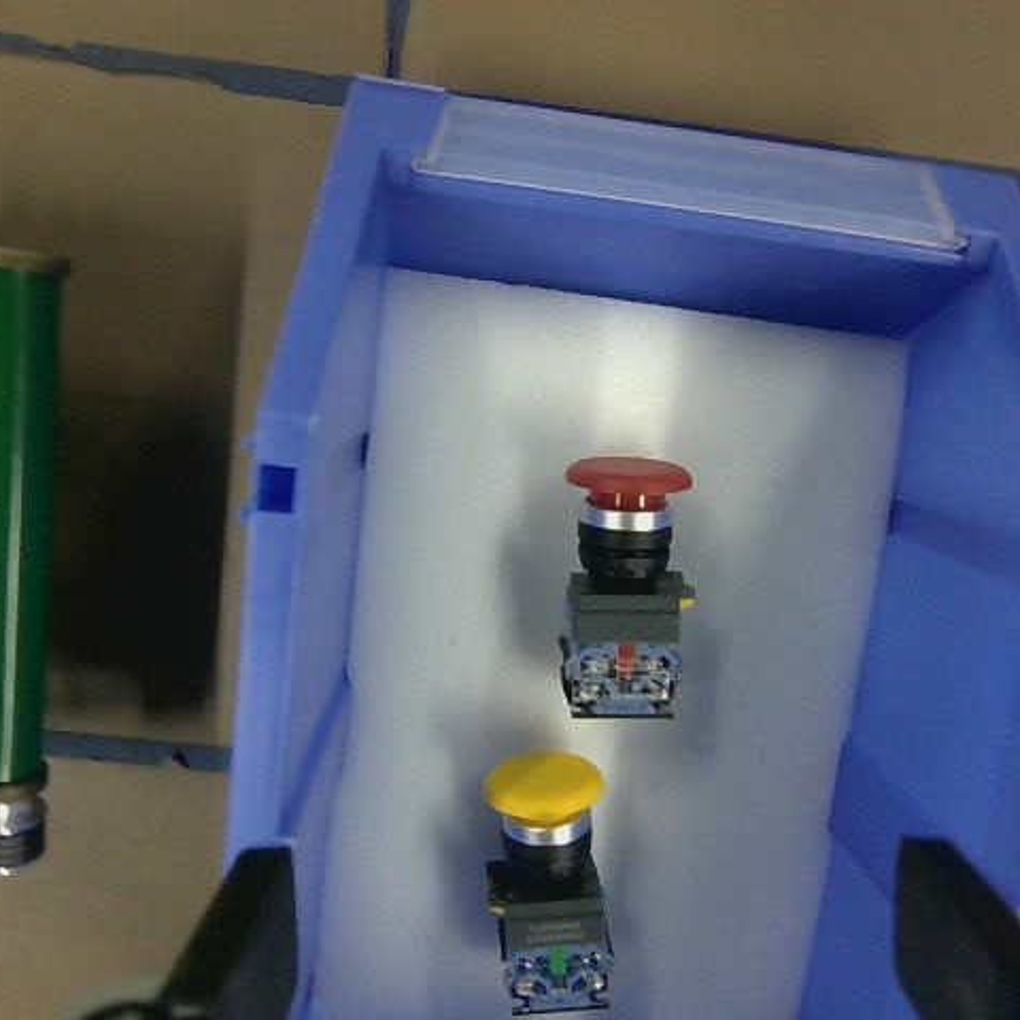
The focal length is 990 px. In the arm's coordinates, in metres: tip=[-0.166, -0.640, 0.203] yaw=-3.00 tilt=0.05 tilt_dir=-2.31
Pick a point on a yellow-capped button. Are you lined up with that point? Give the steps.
Yellow-capped button: at (547, 787)
Where the gripper would land: (532, 644)
Error right in the image ≈ 0.003 m
Error up in the image ≈ -0.043 m
Image right, in the arm's axes = (cos(yaw), sin(yaw)) = (cos(-3.00), sin(-3.00)) = (-0.990, -0.141)
Image up, in the arm's axes = (-sin(yaw), cos(yaw)) = (0.141, -0.990)
Move = error right × image right + error up × image up = 0.003 × (-0.990, -0.141) + (-0.043) × (0.141, -0.990) = (-0.009, 0.042) m
Goal = tip + move = (-0.166, -0.640) + (-0.009, 0.042) = (-0.175, -0.598) m
Distance to move = √((-0.009)² + 0.042²) = 0.043 m
Lined up (within 0.02 m)? 0.043 ≥ 0.02, so no
